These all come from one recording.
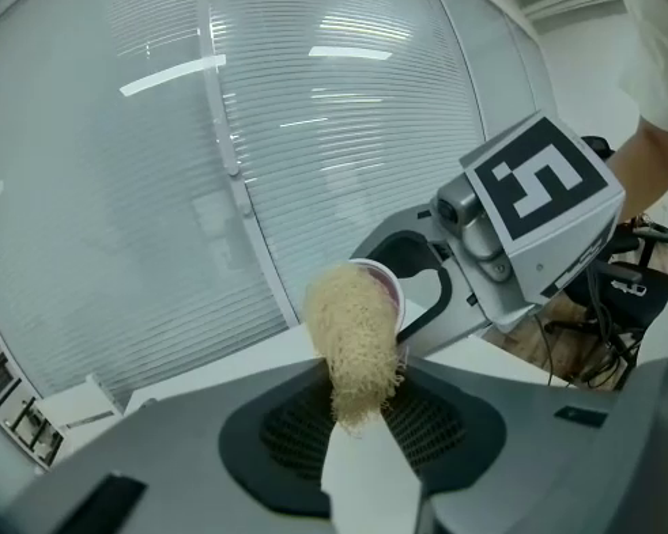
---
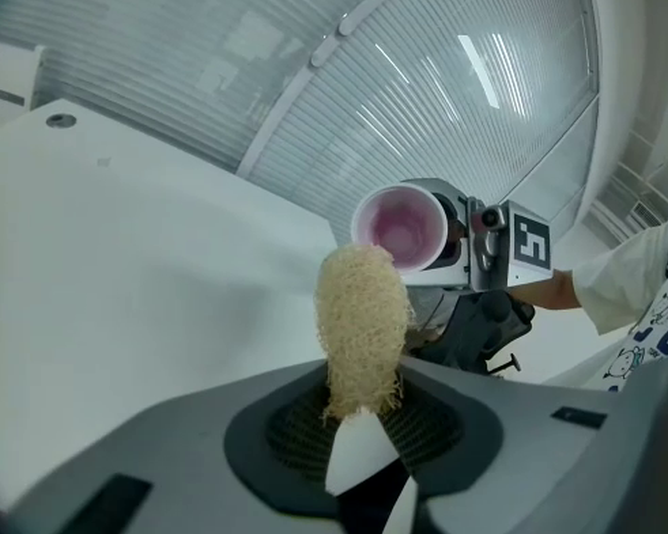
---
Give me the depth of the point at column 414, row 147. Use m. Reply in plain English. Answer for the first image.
The point at column 414, row 147 has a depth from the camera of 0.604 meters.
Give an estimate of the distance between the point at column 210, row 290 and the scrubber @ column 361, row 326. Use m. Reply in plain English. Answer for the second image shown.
A string stretched from the point at column 210, row 290 to the scrubber @ column 361, row 326 would measure 0.239 meters.
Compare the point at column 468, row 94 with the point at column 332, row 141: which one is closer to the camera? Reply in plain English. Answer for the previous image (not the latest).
The point at column 468, row 94 and the point at column 332, row 141 differ in depth, and the closer of them is the point at column 332, row 141.
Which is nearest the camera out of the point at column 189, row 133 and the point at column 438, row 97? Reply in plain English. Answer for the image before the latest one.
Of the point at column 189, row 133 and the point at column 438, row 97, the shallower in depth is the point at column 189, row 133.
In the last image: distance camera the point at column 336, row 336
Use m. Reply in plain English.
From where the picture was taken, the point at column 336, row 336 is about 0.100 meters away.
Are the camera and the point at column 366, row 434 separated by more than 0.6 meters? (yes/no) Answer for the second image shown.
No.
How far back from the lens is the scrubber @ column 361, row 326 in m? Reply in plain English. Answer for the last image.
In camera coordinates, the scrubber @ column 361, row 326 has a depth of 0.098 meters.
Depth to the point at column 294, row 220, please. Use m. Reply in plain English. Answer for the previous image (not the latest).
From the look of it, the point at column 294, row 220 is 0.529 meters from the camera.
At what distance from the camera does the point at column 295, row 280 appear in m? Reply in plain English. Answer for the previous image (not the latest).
From the look of it, the point at column 295, row 280 is 0.569 meters from the camera.
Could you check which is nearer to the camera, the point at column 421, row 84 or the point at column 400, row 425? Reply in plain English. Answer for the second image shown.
Of the point at column 421, row 84 and the point at column 400, row 425, the camera is closer to the point at column 400, row 425.
